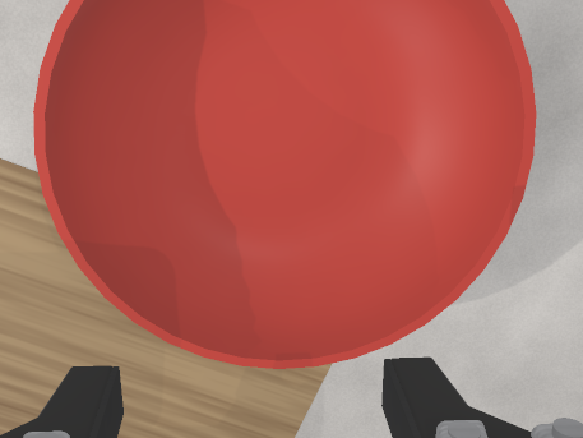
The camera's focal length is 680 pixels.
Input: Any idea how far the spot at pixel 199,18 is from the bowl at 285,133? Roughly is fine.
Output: 4 centimetres
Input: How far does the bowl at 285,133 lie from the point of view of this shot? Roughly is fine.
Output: 21 centimetres
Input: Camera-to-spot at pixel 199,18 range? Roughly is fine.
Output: 20 centimetres
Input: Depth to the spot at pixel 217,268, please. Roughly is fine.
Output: 22 centimetres
